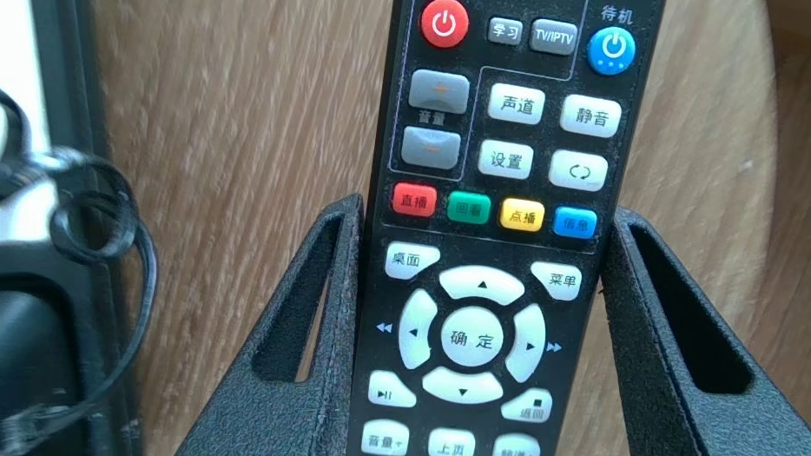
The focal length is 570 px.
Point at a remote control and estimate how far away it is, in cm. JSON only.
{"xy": [522, 39], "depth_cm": 10.8}
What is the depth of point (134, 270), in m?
0.156
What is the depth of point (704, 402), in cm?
7.8
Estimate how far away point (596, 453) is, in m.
0.163
